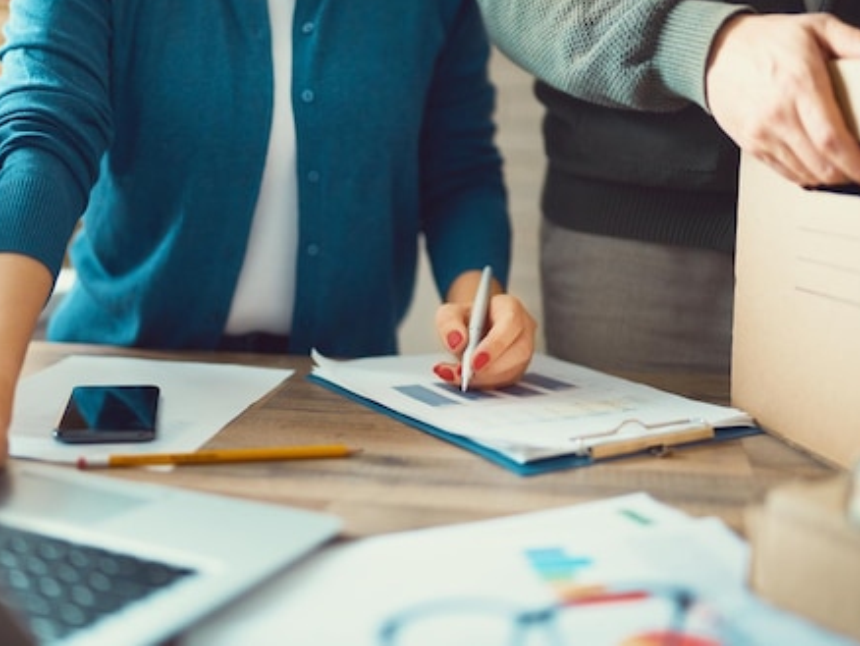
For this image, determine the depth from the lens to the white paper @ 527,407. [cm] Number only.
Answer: 134.8
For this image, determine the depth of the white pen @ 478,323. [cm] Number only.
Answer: 141.8
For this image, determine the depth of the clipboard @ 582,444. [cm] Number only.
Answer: 124.8
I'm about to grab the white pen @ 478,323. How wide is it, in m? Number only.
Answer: 0.011
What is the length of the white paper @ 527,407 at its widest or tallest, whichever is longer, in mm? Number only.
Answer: 326
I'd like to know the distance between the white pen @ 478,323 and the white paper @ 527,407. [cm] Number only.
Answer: 9.8
